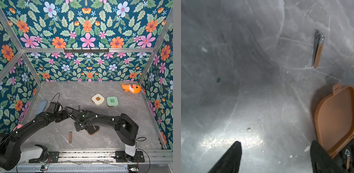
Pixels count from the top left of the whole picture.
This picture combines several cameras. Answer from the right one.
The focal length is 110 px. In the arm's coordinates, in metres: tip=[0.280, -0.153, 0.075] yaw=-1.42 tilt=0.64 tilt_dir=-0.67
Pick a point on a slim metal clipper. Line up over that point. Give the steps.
Slim metal clipper: at (317, 51)
Going straight down, the gripper lands at: (255, 121)
Offset right in the image ≈ 0.102 m
Offset up in the image ≈ 0.096 m
Image right, in the arm's axes = (cos(yaw), sin(yaw)) = (cos(-1.42), sin(-1.42)) = (0.150, -0.989)
Image up, in the arm's axes = (-sin(yaw), cos(yaw)) = (0.989, 0.150)
Move = offset right × image right + offset up × image up = 0.102 × (0.150, -0.989) + 0.096 × (0.989, 0.150) = (0.110, -0.086) m
New position = tip + move = (0.280, -0.153) + (0.110, -0.086) = (0.390, -0.239) m
Distance to move = √(0.110² + (-0.086)²) = 0.140 m
Lined up already (within 0.02 m)? 0.140 ≥ 0.02, so no
